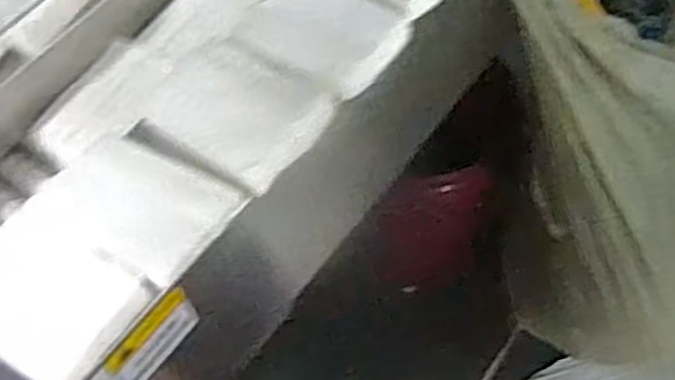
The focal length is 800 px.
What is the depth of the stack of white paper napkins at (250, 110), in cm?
50.9
